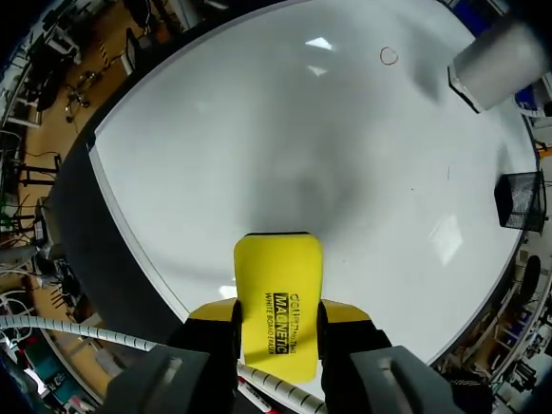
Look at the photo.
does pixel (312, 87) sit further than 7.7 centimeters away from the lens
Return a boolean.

true

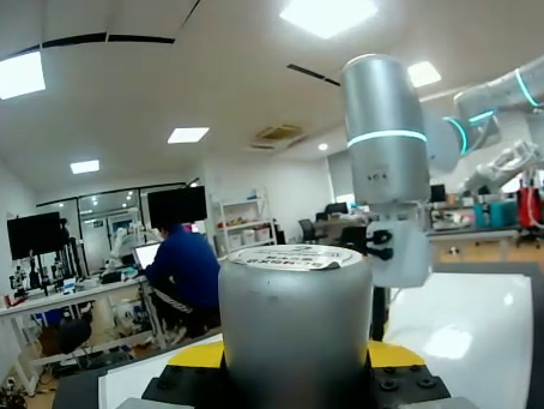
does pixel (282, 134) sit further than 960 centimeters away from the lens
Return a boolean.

false

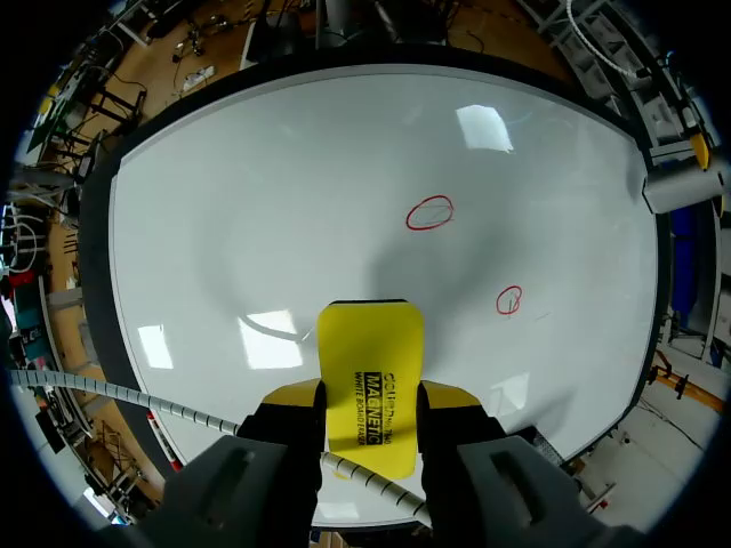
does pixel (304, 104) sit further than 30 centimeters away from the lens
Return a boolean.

false

